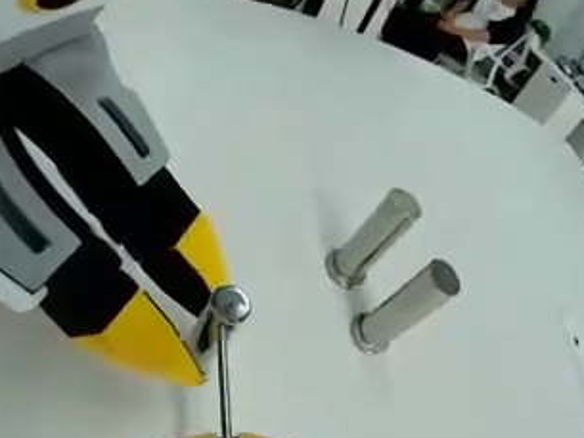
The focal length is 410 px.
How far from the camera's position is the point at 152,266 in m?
0.133

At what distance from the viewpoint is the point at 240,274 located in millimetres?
206

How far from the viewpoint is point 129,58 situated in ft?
0.965

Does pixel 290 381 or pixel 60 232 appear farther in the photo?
pixel 290 381

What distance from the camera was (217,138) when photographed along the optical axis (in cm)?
26.8

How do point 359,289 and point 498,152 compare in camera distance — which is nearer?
point 359,289

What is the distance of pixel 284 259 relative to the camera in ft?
0.737

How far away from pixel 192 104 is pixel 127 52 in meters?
0.086

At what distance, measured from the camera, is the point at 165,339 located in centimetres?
11.9

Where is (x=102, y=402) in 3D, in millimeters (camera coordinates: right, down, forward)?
(-74, 74, 137)

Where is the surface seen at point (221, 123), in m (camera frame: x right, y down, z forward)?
(-0.048, -0.069, 0.281)

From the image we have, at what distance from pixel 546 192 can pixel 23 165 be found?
619mm

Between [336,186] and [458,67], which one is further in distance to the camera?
[458,67]

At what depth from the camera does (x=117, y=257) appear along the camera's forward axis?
0.113m

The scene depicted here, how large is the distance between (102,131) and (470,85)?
700mm

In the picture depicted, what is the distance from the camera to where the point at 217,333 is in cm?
12.5

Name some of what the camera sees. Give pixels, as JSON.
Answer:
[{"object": "cotter pin", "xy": [223, 385]}]

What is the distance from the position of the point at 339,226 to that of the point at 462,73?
2354 mm
